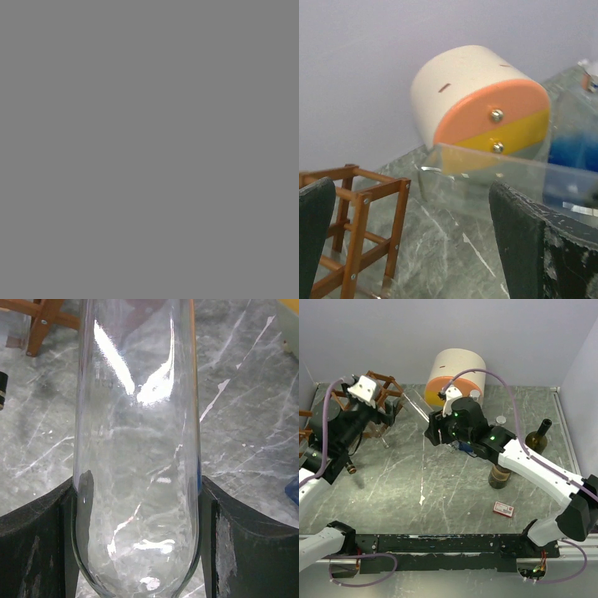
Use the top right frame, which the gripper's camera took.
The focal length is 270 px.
I want to know how far the blue-liquid bottle at column 589, row 124 is from the camera. I need it in m. Just the number. 0.322
How far must the end effector move forward until its tips are level with the wine rack at column 358, row 230, in m? Just the number. 0.060
How far to the side of the end effector does the blue-liquid bottle at column 589, row 124 lie, in m? Just the number. Positive means right. 0.206
In which lateral direction, left or right, does the wine rack at column 358, row 230 sit relative to the gripper? left
